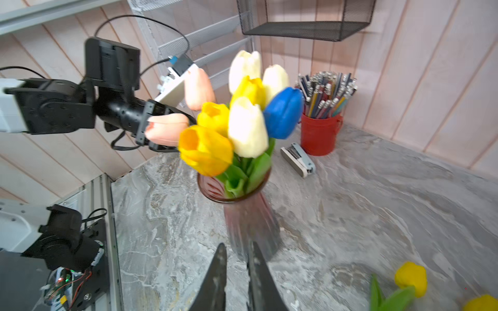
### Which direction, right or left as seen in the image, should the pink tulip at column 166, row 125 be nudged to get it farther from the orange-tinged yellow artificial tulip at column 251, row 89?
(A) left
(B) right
A

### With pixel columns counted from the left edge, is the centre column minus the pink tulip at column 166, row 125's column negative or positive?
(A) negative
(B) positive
B

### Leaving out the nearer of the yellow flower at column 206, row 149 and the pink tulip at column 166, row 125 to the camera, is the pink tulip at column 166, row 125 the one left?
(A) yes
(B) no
A

